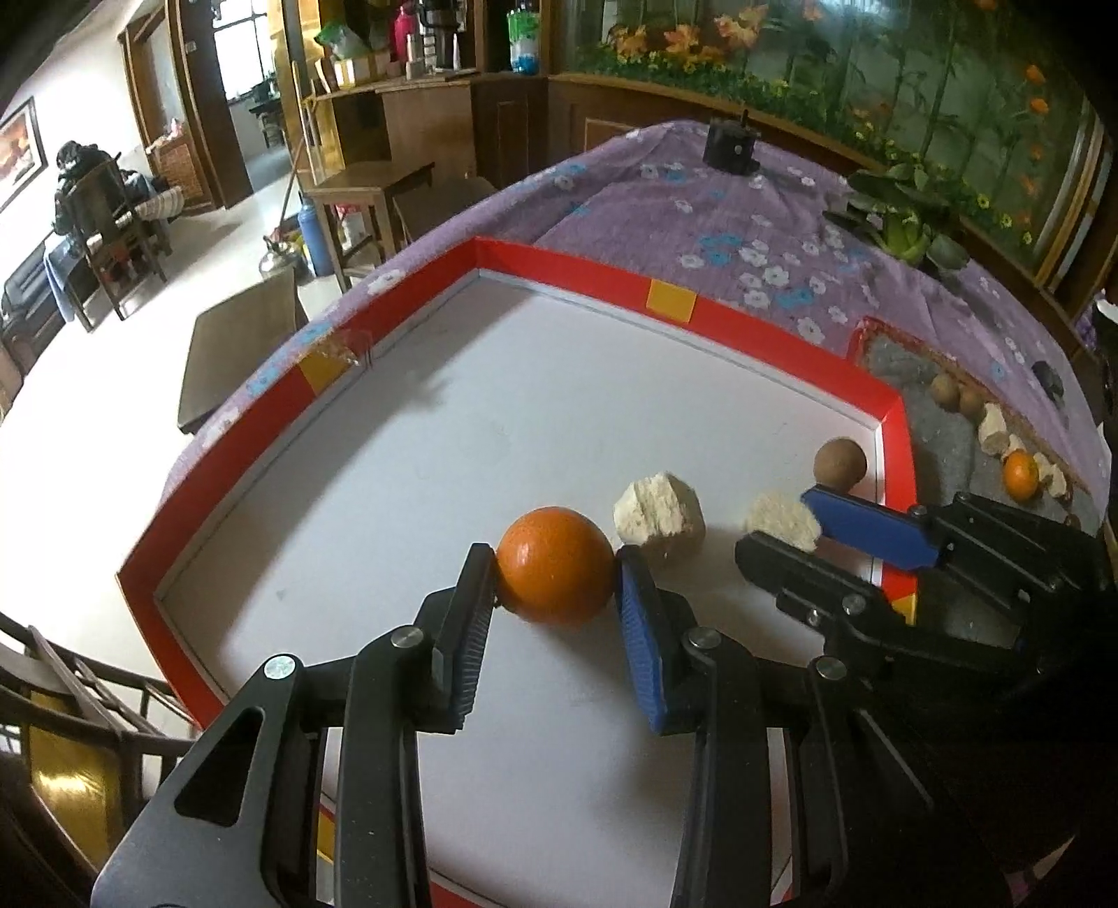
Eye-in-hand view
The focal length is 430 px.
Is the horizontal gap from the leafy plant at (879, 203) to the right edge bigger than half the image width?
no

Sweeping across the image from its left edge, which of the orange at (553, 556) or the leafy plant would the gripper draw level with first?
the orange

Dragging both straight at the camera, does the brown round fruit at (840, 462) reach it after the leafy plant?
no

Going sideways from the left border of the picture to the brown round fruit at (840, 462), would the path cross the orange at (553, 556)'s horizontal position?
yes

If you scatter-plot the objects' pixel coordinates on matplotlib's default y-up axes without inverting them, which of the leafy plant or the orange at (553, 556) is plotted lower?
the leafy plant

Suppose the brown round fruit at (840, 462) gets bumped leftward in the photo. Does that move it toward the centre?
yes

